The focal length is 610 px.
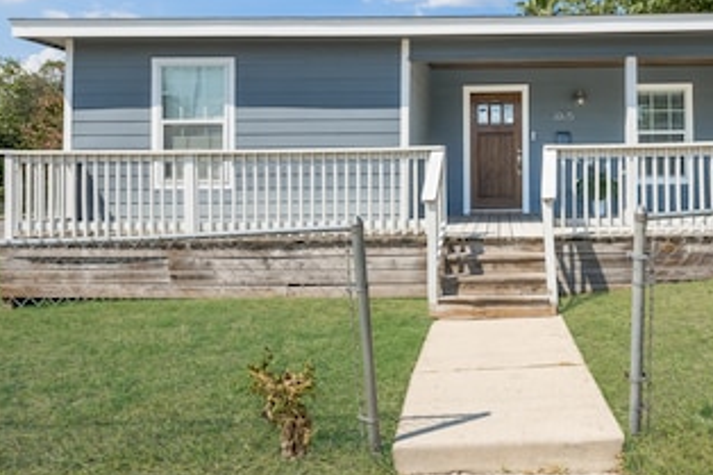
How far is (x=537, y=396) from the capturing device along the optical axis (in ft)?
11.5

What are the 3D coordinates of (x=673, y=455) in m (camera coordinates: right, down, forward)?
(1.49, 1.03, 2.69)

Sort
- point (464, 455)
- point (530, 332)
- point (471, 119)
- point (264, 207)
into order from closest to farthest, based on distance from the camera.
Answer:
point (464, 455) → point (530, 332) → point (264, 207) → point (471, 119)

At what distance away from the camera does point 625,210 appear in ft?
20.0

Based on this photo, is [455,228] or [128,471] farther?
[455,228]

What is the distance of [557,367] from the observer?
3977 millimetres

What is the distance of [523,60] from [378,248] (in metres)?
3.00

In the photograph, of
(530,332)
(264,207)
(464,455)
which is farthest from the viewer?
(264,207)

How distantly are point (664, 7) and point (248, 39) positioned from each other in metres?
11.9

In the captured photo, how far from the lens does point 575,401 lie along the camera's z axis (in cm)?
335

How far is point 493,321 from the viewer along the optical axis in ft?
17.5

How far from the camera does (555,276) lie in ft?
18.3

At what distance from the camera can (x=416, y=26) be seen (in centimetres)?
719

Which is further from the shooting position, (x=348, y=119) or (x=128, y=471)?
(x=348, y=119)

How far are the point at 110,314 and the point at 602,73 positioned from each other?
6975 millimetres

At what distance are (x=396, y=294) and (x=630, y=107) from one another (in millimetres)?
3588

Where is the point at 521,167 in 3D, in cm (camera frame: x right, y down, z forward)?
(250, -106, 879)

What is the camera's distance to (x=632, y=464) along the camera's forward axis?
2731 millimetres

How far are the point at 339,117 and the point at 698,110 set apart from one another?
5.31 meters

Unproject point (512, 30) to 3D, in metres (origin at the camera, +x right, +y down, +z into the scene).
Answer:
(1.87, -2.48, 6.91)

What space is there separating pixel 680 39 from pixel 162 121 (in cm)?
655

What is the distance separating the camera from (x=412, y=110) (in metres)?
7.81

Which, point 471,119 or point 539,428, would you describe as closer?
point 539,428
